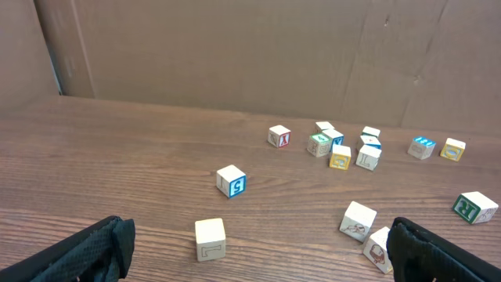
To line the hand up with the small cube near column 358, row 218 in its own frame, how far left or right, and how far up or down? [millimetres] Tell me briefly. You'd move 127 mm right and 140 mm down.
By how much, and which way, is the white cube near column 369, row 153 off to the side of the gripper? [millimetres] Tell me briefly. 202 mm right, more or less.
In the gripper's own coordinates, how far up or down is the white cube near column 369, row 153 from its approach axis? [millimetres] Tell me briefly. You'd move 137 mm down.
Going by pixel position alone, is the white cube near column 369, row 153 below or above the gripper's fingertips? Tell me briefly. The white cube near column 369, row 153 appears above the gripper's fingertips in the picture.
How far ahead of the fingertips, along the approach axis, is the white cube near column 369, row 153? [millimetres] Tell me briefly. It's 309 mm.
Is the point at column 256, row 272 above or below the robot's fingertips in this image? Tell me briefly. In the image, the point at column 256, row 272 is below the robot's fingertips.
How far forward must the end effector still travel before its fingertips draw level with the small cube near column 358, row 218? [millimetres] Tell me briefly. Around 158 mm to go.
